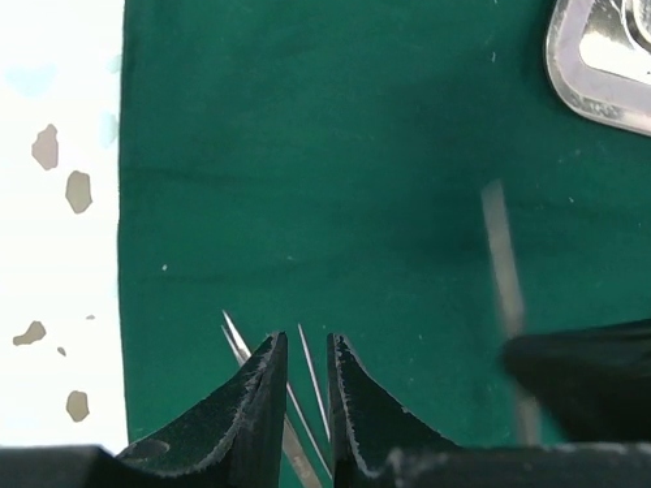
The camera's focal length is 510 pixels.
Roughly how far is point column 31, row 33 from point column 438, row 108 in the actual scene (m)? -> Close to 0.178 m.
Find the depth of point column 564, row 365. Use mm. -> Approximately 169 mm.
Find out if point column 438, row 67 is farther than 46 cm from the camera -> No.
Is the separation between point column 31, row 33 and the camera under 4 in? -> No.
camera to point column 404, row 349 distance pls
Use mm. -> The camera is 274 mm from point column 404, row 349.
